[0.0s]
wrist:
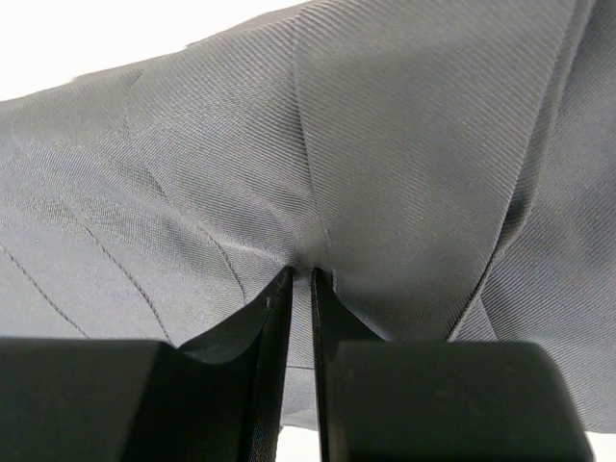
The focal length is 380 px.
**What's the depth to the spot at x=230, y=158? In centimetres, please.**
11.0 centimeters.

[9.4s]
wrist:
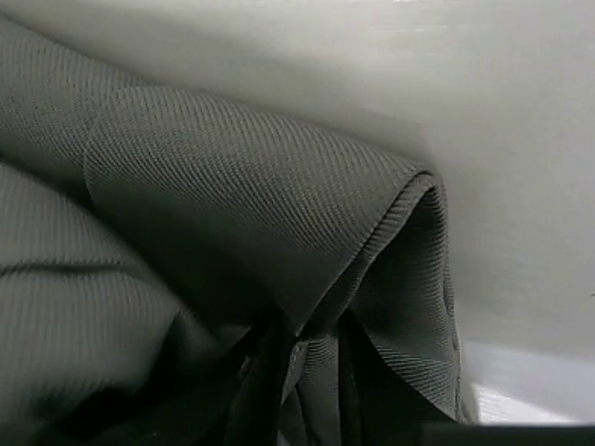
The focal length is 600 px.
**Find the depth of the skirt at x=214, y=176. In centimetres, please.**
Depth: 11.1 centimeters.

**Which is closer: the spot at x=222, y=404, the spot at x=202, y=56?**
The spot at x=222, y=404 is the nearer one.

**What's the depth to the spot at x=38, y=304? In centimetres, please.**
Approximately 11.1 centimeters.

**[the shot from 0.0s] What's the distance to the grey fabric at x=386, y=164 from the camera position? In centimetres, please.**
Looks like 10.2 centimeters.

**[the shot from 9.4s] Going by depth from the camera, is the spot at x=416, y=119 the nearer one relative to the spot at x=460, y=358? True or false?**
True

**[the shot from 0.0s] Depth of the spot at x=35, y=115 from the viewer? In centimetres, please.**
12.6 centimeters or so.

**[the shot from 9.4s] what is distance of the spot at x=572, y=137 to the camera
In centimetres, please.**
About 8.6 centimeters from the camera.

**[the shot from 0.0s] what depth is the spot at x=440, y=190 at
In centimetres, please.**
The camera is 10.2 centimeters from the spot at x=440, y=190.

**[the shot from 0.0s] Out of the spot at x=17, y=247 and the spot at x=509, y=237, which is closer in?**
The spot at x=509, y=237 is nearer the lens.

